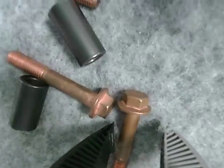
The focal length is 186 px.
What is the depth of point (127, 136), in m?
0.122
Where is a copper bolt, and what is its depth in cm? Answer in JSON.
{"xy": [127, 137], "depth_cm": 12.2}
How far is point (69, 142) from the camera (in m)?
0.136
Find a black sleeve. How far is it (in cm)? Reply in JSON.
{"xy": [29, 103], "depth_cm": 11.8}
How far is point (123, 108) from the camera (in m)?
0.112
